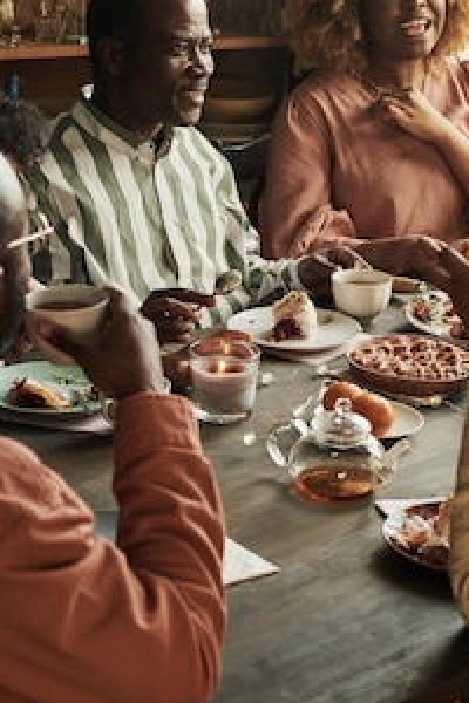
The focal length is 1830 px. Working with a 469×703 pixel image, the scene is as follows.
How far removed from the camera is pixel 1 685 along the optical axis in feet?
5.23

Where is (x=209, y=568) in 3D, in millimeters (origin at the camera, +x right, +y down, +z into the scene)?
(-23, 202, 1715)

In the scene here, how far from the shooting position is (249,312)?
9.24ft

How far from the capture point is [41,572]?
1.53m

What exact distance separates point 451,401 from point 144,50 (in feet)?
2.61

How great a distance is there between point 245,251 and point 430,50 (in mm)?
645

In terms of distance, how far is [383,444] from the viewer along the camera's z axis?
2.39m

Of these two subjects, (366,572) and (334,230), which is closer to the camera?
(366,572)

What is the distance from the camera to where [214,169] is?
315cm

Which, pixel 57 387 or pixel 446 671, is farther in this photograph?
pixel 57 387

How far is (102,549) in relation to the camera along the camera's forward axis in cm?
161

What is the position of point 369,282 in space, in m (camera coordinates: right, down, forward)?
(0.21, -0.11, 2.81)

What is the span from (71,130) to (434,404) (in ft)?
2.68

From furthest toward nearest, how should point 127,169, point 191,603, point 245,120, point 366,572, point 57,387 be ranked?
point 245,120, point 127,169, point 57,387, point 366,572, point 191,603

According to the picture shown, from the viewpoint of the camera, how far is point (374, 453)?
2.25 metres

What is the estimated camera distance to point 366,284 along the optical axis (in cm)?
280

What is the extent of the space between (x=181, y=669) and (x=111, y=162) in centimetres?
147

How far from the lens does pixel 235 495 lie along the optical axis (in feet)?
7.20

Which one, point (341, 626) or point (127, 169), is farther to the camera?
point (127, 169)

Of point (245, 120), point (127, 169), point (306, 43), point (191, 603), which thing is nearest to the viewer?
point (191, 603)

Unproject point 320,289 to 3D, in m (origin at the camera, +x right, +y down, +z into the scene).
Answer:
(0.14, -0.10, 2.94)

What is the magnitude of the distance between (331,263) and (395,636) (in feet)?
3.81

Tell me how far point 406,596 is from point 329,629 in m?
0.12
